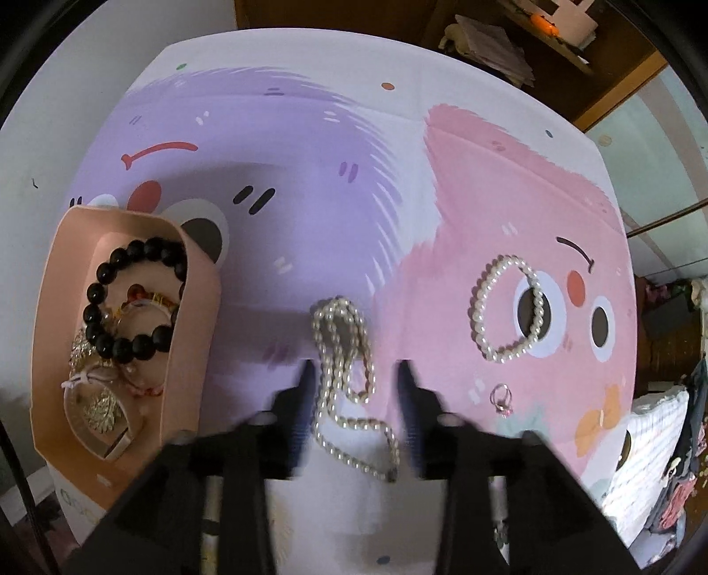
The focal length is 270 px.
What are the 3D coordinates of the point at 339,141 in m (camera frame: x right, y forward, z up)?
(-0.009, 0.174, 0.115)

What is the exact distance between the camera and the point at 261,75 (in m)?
0.177

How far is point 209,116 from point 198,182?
7.1 cm

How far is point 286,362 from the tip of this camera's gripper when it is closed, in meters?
0.041

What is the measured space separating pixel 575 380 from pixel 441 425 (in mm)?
204

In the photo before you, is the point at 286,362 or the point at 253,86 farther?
the point at 253,86

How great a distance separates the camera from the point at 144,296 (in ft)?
0.427

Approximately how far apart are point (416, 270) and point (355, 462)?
4.93 inches

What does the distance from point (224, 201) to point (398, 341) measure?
0.142 metres

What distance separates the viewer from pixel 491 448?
6.5 cm

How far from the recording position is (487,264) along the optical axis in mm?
176

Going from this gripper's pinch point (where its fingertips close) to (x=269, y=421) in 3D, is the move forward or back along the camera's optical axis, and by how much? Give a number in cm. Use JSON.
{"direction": "back", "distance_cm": 5.3}

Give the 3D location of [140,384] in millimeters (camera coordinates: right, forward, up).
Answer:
(-130, 123, -51)

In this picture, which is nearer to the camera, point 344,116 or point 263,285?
point 263,285

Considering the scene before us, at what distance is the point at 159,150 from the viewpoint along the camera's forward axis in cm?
15.4

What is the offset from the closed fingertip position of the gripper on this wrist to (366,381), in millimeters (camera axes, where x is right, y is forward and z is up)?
(8, 22, -12)

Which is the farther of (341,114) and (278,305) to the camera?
(341,114)

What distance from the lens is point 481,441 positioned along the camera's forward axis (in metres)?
0.066

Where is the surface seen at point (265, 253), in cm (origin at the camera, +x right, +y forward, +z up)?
(-5.2, 15.5, 2.8)

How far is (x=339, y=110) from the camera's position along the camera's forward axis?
17.9 centimetres

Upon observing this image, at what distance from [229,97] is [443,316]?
0.248 m

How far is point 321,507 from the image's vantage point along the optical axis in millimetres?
136

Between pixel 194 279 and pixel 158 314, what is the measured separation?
0.189 ft

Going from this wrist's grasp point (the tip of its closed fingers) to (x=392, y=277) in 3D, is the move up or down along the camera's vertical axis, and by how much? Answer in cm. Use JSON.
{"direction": "up", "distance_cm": 4.8}

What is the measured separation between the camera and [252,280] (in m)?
0.152
